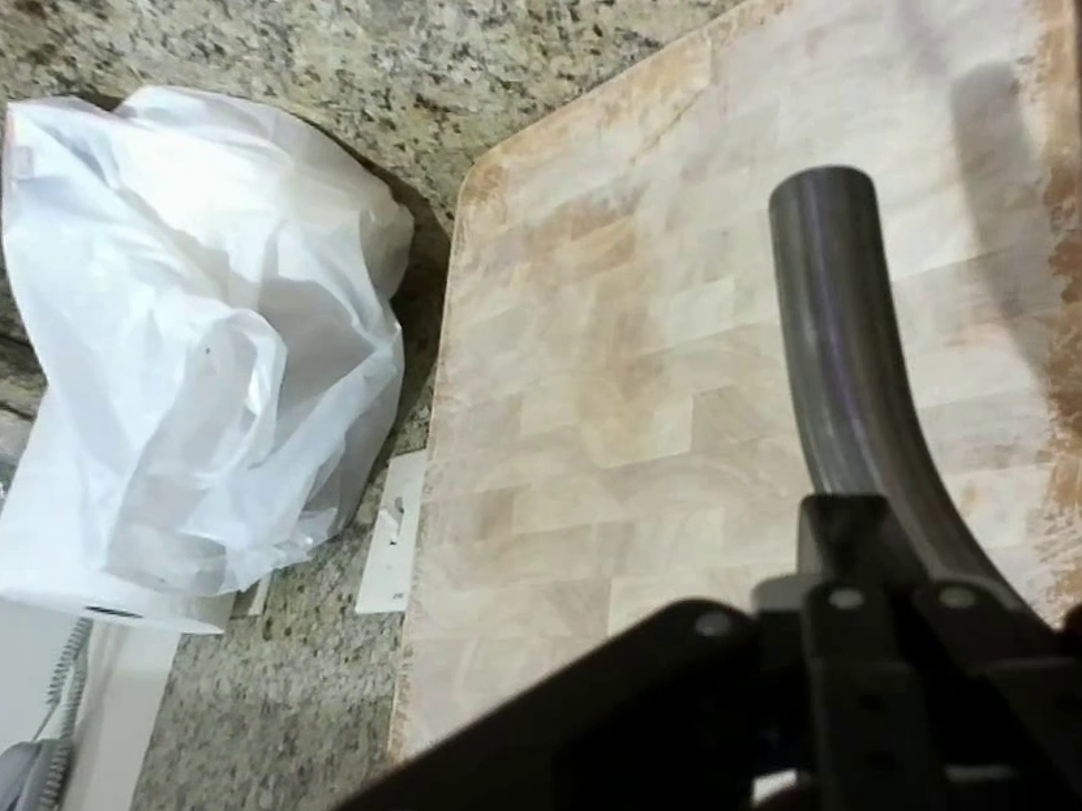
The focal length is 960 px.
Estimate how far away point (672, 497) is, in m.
0.40
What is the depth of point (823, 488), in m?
0.18
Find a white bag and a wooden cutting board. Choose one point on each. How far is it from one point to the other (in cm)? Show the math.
White bag: pixel (209, 236), depth ≈ 55.9 cm
Wooden cutting board: pixel (614, 473), depth ≈ 43.1 cm
Offset in the image plane ≈ 28.2 cm
Depth offset = 55.9 − 43.1 = 12.8 cm
Total distance = √(offset in the image plane² + depth offset²) = √(28.2² + 12.8²) = 31.0 cm
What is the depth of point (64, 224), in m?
0.55
